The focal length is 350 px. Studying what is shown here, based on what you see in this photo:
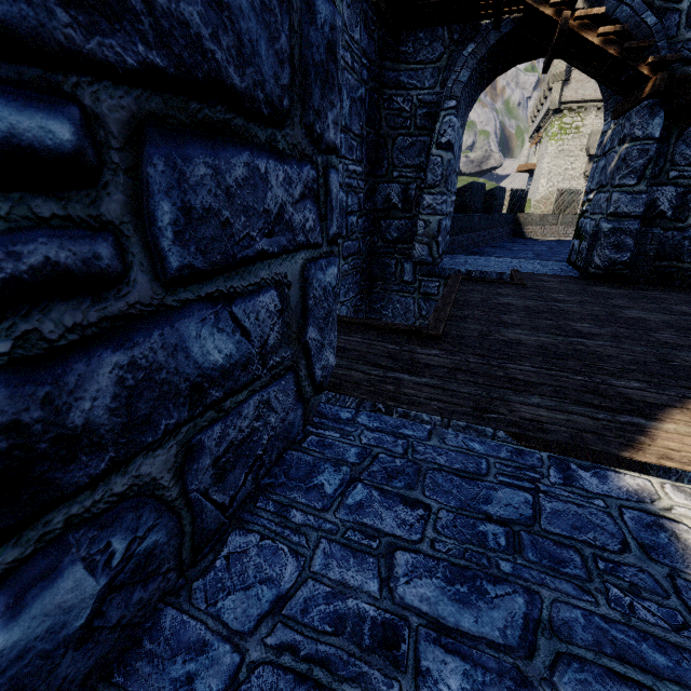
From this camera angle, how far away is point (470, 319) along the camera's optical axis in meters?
4.04

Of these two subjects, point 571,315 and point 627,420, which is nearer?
point 627,420

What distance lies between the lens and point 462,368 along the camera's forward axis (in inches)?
111

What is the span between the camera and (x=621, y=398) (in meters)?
2.43

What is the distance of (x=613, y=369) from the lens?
286cm

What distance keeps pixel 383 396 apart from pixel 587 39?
20.0ft

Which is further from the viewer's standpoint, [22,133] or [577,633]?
[577,633]

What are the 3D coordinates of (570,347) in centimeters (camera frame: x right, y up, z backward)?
(215, -2, -330)

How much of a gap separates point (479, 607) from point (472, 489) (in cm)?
54

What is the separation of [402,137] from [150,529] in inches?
304

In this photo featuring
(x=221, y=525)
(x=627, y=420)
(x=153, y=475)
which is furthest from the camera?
(x=627, y=420)

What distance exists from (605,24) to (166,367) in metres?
8.27

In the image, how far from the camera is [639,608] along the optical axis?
1163mm

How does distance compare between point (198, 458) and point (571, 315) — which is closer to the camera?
point (198, 458)

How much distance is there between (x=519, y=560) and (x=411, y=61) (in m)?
7.96

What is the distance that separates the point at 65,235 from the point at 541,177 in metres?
43.4

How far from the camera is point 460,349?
3.19 meters

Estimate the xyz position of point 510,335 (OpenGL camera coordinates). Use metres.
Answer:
(1.70, 0.11, -3.57)

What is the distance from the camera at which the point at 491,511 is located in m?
1.52

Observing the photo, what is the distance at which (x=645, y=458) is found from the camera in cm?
185

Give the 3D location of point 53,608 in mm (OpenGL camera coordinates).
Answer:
(-669, -603, -792)

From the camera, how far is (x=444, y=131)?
638 cm

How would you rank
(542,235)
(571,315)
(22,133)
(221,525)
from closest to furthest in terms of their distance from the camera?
1. (22,133)
2. (221,525)
3. (571,315)
4. (542,235)
